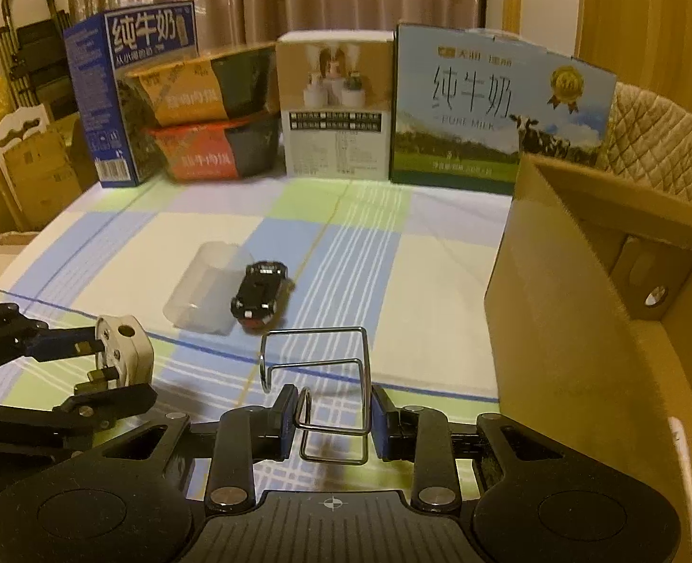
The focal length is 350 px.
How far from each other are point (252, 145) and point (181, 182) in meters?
0.123

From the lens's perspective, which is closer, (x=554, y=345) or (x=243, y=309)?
(x=554, y=345)

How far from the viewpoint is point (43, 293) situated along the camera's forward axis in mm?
289

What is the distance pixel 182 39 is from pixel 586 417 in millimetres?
680

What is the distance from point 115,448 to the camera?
6.3 centimetres

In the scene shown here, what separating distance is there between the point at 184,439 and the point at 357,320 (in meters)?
0.197

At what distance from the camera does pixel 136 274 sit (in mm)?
308

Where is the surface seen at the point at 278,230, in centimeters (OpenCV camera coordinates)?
(-6.8, -5.2, 35.6)

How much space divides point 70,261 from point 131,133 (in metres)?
0.210

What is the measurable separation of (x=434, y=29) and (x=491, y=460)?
1.277 feet

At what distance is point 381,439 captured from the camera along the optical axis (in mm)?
98

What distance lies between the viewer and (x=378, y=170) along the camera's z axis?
0.428 m

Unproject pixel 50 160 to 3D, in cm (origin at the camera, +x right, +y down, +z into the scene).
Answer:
(-92.4, -41.0, 79.2)

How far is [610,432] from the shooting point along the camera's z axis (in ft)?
0.272

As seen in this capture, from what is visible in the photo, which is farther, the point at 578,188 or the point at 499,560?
the point at 578,188

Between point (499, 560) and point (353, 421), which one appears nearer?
point (499, 560)

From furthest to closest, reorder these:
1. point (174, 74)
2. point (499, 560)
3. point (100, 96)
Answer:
point (100, 96) → point (174, 74) → point (499, 560)

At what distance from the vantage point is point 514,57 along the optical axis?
0.996ft

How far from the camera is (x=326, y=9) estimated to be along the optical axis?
106.5 centimetres

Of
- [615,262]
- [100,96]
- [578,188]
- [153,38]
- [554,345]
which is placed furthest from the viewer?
[153,38]

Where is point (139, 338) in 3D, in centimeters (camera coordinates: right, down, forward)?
(-11.0, 2.9, 16.5)

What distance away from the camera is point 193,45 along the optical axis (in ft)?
1.590

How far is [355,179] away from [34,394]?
1.377 ft
